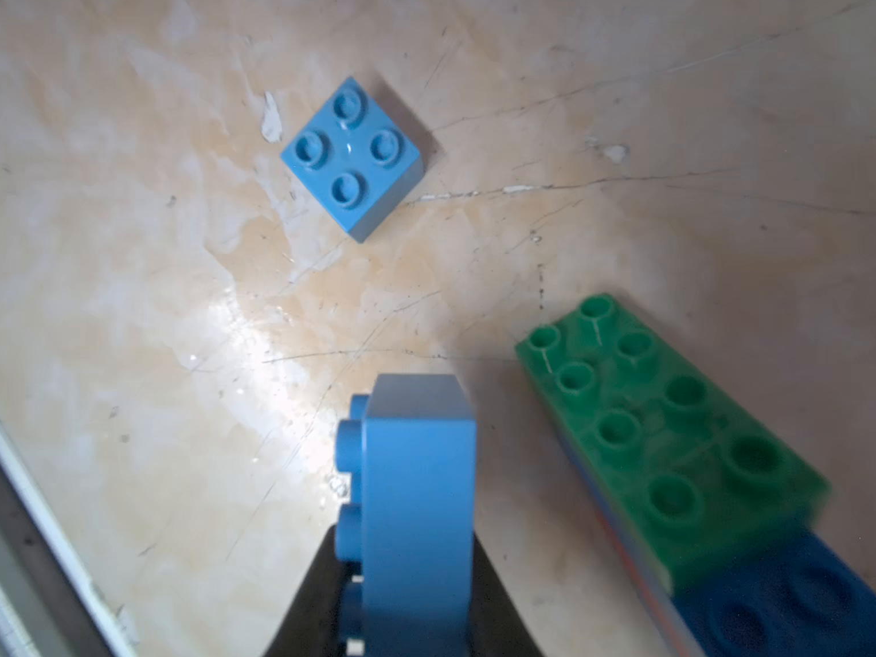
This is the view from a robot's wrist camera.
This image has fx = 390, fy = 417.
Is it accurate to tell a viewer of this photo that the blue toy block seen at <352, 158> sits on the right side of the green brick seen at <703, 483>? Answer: No.
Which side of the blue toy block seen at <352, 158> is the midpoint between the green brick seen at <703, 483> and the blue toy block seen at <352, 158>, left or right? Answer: Right.
